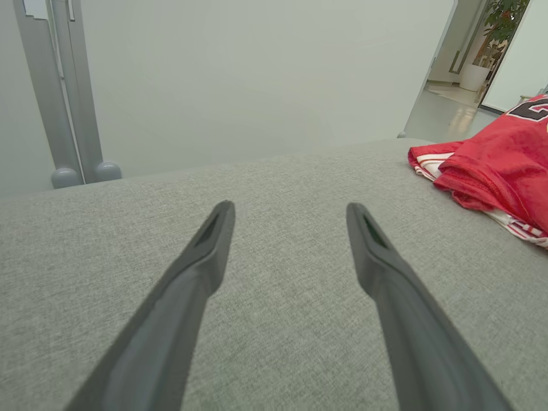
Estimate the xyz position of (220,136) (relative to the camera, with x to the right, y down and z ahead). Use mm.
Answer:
(-120, -155, 627)

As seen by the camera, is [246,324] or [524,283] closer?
[246,324]

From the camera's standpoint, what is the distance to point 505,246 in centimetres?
25.4

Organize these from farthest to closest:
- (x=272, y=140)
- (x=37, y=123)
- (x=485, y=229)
(x=272, y=140) > (x=37, y=123) > (x=485, y=229)

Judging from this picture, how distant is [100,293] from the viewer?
0.152m

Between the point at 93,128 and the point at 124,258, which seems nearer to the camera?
the point at 124,258

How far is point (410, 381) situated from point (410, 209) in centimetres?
25.3

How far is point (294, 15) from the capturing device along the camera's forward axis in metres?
0.567

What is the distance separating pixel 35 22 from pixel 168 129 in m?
0.244

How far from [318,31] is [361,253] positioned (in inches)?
26.65

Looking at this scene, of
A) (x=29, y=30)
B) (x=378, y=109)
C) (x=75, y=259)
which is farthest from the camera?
(x=378, y=109)

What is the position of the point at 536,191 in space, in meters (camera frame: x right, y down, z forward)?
(0.276, -0.014, 0.277)

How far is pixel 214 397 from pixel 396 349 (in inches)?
3.50

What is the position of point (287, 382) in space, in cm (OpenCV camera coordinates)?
(0.6, 8.0, 12.8)

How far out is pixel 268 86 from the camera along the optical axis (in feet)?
2.048

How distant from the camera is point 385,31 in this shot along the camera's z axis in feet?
2.382

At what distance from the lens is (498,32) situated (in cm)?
261.9

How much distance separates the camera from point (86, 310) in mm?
143

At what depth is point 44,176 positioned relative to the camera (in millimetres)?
478

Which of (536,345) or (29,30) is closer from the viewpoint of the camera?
(536,345)

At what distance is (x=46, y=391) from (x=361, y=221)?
0.459 ft

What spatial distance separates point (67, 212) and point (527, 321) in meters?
0.338

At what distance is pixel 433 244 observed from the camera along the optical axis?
23.7cm
